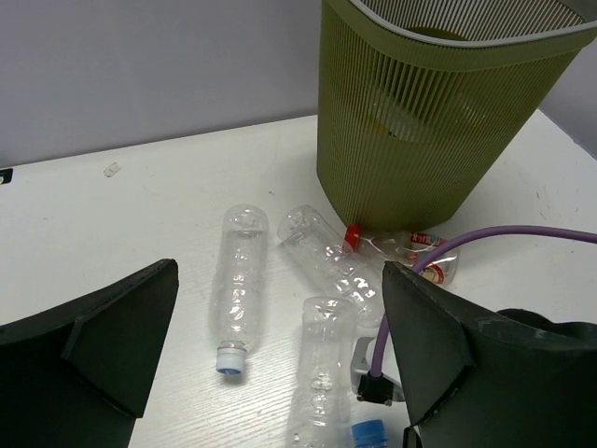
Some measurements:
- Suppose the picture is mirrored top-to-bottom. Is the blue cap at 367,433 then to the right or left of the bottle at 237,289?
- right
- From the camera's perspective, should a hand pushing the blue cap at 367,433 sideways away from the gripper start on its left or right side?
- left
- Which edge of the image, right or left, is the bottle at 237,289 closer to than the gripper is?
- left
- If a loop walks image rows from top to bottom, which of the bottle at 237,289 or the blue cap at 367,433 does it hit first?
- the bottle
